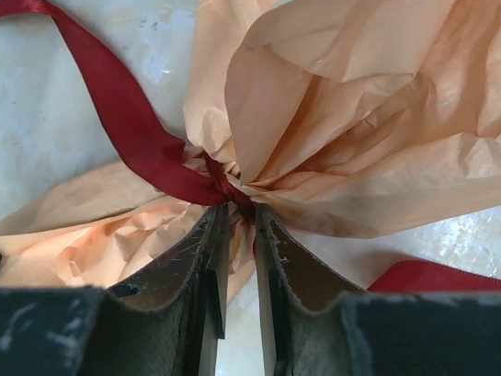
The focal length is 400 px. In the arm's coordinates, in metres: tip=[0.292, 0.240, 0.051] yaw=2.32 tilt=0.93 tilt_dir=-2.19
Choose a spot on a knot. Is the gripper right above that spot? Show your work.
Knot: pixel (225, 187)
Spot straight below the gripper: (247, 210)
Error right in the picture ≈ -0.009 m
Error up in the picture ≈ 0.010 m
Picture right, in the arm's axes = (cos(yaw), sin(yaw)) = (cos(2.32), sin(2.32)) = (-0.681, 0.732)
Picture up, in the arm's axes = (-sin(yaw), cos(yaw)) = (-0.732, -0.681)
Move = error right × picture right + error up × picture up = -0.009 × (-0.681, 0.732) + 0.010 × (-0.732, -0.681) = (-0.001, -0.013) m
Goal = tip + move = (0.292, 0.240) + (-0.001, -0.013) = (0.291, 0.227) m
Length of the move = √((-0.001)² + (-0.013)²) = 0.013 m
Lined up (within 0.02 m)? 0.013 < 0.02, so yes
